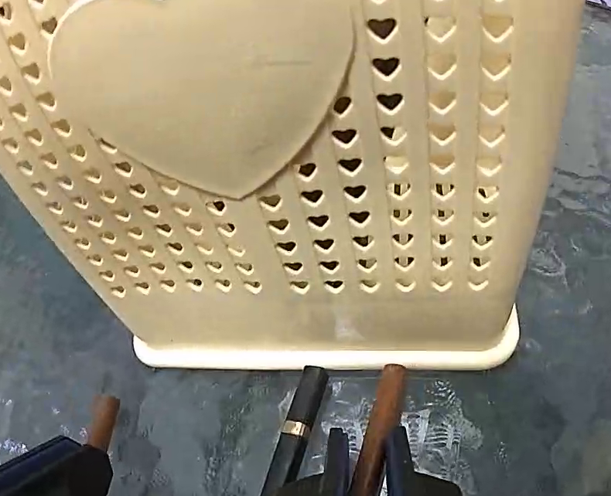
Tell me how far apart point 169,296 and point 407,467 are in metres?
0.082

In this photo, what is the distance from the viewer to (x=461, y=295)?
11.6 centimetres

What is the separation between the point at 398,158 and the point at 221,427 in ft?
0.327

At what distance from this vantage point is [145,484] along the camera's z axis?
131 millimetres

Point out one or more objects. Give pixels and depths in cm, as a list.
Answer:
- black chopstick [299, 417]: 13.0 cm

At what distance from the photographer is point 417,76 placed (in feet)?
0.244

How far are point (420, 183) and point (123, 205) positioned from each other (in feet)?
0.223

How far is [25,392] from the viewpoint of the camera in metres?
0.169

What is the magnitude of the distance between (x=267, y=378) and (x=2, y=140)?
4.22 inches

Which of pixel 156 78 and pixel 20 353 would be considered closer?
pixel 156 78

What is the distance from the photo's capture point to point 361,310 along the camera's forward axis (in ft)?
0.415

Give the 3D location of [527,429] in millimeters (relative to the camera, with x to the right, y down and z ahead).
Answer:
(64, 51, 119)

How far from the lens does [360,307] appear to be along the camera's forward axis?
0.125 meters

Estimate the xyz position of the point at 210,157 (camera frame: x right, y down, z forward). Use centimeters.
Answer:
(-1.9, -1.8, 9.3)

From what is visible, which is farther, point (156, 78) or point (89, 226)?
point (89, 226)

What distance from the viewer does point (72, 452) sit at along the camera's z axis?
0.115 meters

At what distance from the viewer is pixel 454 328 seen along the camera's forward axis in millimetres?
127

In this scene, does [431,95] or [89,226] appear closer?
[431,95]
